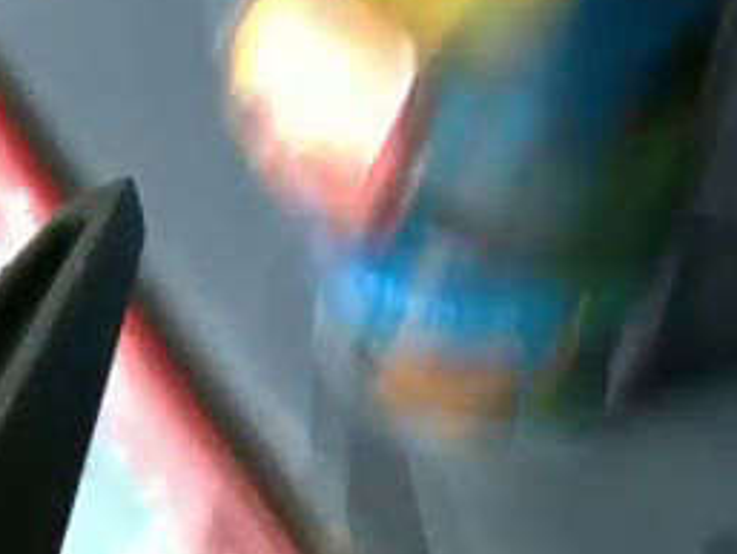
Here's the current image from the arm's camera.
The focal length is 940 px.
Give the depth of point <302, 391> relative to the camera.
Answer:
0.193 m
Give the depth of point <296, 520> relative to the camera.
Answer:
0.181 m
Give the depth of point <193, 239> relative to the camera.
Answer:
0.213 m
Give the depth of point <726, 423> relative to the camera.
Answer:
0.177 m
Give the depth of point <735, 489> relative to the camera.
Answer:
0.170 m
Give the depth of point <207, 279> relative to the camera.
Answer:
0.207 m
